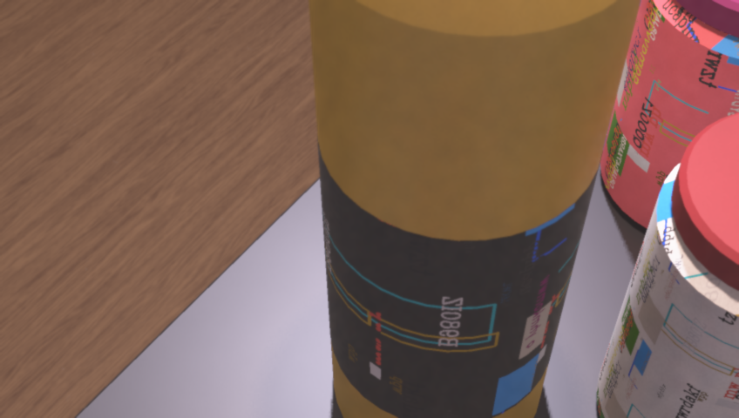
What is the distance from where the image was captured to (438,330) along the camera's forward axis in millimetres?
338

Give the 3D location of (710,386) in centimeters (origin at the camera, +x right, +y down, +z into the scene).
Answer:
(11.3, 5.9, 35.0)

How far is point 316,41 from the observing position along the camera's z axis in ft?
0.917

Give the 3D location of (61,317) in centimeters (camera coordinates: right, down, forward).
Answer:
(-43.5, 15.3, 149.1)

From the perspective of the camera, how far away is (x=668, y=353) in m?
0.355

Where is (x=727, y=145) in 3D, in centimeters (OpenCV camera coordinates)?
(11.3, -2.0, 33.4)

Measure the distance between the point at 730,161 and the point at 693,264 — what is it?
3.5cm

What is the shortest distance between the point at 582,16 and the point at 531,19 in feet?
0.043

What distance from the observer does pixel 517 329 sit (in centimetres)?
34.5

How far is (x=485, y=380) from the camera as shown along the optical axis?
14.40 inches

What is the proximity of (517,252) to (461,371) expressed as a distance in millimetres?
66

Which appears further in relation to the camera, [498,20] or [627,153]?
[627,153]

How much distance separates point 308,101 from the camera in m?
1.750

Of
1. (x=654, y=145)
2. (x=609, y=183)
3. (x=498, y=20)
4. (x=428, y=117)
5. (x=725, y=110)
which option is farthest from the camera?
(x=609, y=183)

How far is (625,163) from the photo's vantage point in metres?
0.477

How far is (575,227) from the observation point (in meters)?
0.323

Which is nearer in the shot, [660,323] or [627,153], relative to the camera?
[660,323]

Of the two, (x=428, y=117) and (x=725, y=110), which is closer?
(x=428, y=117)

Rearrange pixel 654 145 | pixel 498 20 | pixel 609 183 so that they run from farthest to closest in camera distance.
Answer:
pixel 609 183 → pixel 654 145 → pixel 498 20

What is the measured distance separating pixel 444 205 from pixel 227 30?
1.623 meters

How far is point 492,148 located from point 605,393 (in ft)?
0.605

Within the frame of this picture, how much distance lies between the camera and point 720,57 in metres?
0.399

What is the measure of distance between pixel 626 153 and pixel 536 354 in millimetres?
138
